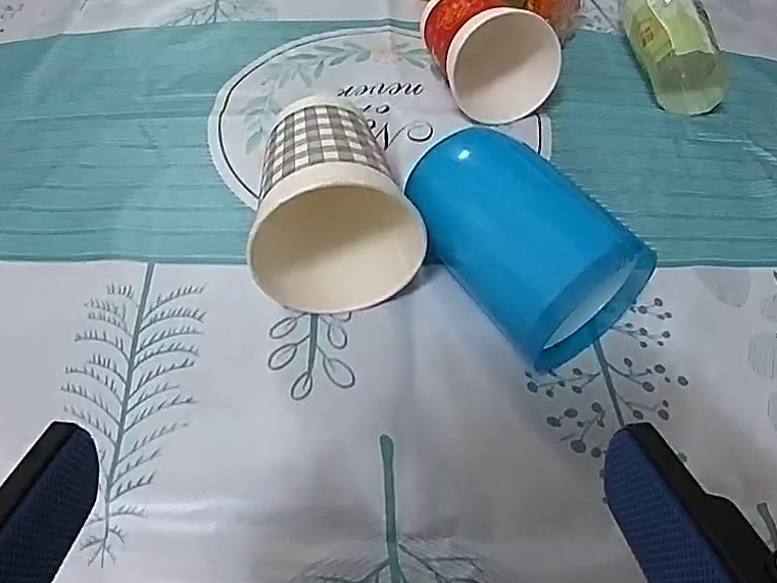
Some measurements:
Question: Turn the photo upside down with a half-turn. Is the green bottle at (664, 20) then to the left or right of the blue plastic cup at (533, 250)?
Answer: left

Question: In a camera coordinate system whose z axis points into the scene, would the green bottle at (664, 20) sit at a higher z than the blue plastic cup at (533, 250)?
Answer: yes

Question: If this photo were flipped upside down, would the blue plastic cup at (533, 250) appear below the green bottle at (664, 20)?
Answer: no

Question: Suppose someone pokes the green bottle at (664, 20) so it slides left in the picture; does it go away from the centre or toward the centre of the frame?
Answer: toward the centre

Question: A robot ignoring depth compares the image sizes of the green bottle at (664, 20) and the blue plastic cup at (533, 250). Would it overestimate or underestimate the true size of the green bottle at (664, 20) relative to the blue plastic cup at (533, 250)?
Answer: underestimate

